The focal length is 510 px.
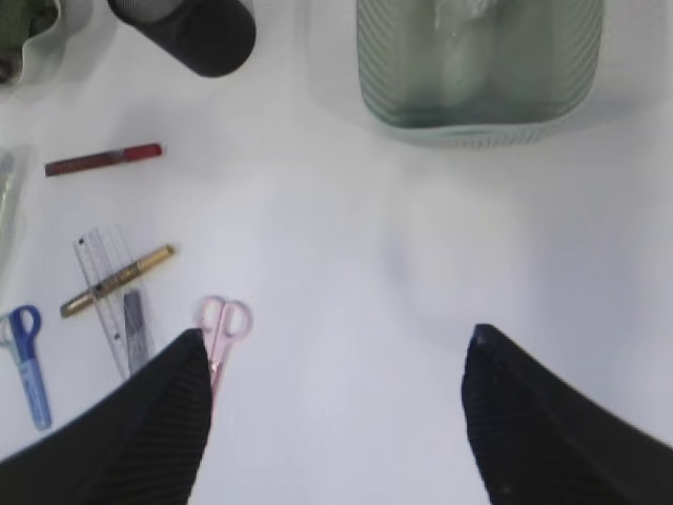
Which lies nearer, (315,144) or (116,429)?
(116,429)

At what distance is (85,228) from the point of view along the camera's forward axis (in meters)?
0.514

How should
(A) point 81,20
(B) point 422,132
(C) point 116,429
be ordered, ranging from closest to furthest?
(C) point 116,429
(B) point 422,132
(A) point 81,20

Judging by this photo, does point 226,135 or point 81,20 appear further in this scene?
point 81,20

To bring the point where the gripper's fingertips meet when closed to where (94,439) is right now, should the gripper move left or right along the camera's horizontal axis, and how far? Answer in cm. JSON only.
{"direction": "left", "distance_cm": 3.4}

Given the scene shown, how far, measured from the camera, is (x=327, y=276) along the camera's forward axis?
0.436 meters

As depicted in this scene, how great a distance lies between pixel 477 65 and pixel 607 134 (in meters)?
0.111

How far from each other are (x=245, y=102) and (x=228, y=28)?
65mm

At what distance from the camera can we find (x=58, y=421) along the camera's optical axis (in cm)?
49.7

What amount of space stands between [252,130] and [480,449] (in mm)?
405

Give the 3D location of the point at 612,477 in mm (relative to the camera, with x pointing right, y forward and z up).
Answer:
(34, 64, -30)

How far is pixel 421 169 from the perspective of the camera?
424 millimetres

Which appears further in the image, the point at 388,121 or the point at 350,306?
the point at 350,306

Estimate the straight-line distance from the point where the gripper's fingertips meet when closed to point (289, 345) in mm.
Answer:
328

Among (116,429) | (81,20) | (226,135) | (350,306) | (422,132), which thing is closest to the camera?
(116,429)

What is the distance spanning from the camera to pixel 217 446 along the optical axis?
1.466 ft

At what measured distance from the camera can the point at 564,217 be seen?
388mm

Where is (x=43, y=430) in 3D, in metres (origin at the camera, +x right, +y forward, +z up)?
(-0.283, 0.500, -0.191)

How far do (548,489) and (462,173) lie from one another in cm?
35.4

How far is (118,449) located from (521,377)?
6.6cm

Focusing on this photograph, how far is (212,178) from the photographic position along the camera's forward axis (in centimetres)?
48.0

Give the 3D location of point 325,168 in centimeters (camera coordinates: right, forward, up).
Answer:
(-1.1, 44.9, 5.5)

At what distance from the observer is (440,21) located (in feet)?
1.417

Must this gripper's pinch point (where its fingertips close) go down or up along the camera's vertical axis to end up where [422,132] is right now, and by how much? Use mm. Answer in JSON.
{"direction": "up", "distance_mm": 92}

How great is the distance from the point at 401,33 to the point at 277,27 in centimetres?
11.8

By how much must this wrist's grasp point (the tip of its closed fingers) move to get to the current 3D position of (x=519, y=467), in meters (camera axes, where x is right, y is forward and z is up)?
(0.032, -0.032, -0.015)

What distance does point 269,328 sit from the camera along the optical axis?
1.462 ft
